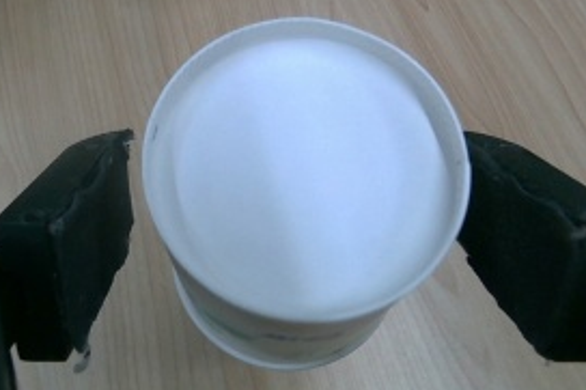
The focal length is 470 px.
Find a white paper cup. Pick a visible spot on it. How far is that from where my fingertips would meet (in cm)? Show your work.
Where the fingertips would meet: at (287, 171), depth ~ 11.2 cm
White paper cup: at (307, 171), depth ~ 9.4 cm
Ahead = object depth - fingertip depth = 9.4 - 11.2 = -1.8 cm
Right of the fingertips ~ 0.2 cm
Down from the fingertips ~ -0.1 cm
Distance = sqrt(ahead**2 + right**2 + down**2) = sqrt((-1.8)**2 + 0.2**2 + (-0.1)**2) = 1.8 cm
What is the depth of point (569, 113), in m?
0.27
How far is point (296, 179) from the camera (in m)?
0.09
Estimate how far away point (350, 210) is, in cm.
9.0
